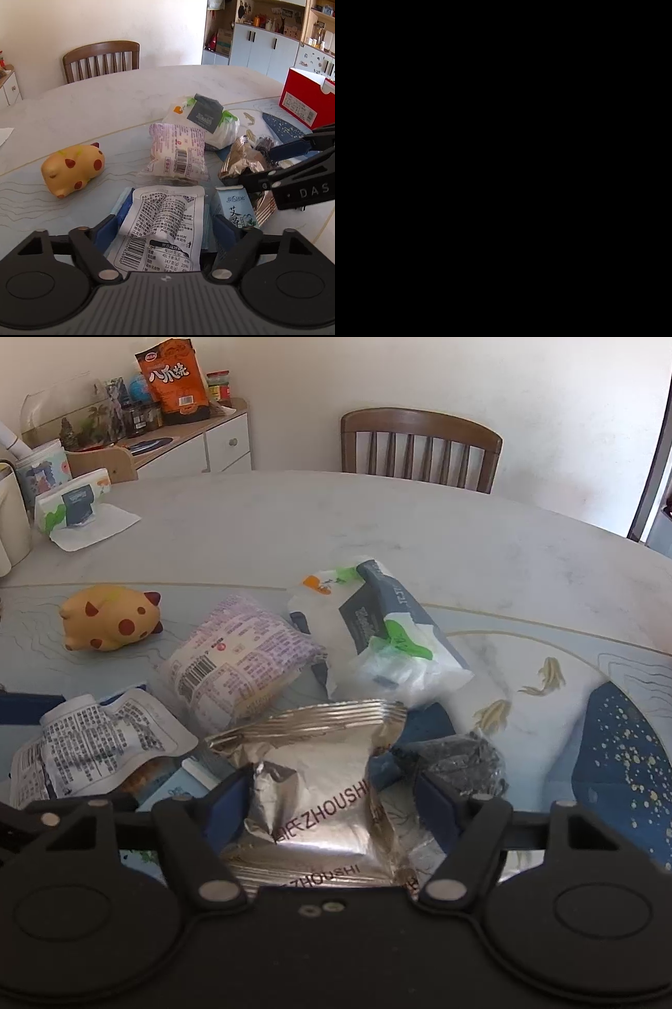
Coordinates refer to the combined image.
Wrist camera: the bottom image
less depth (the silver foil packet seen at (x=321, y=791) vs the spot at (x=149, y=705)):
The silver foil packet seen at (x=321, y=791)
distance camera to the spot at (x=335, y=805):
13 centimeters
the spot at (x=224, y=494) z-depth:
46 centimeters
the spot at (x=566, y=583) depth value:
33 centimeters
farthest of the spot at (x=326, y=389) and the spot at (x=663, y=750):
The spot at (x=326, y=389)
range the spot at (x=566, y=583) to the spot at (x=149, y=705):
38 centimeters
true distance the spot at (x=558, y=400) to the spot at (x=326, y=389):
67 centimeters
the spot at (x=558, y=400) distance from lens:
75 centimeters
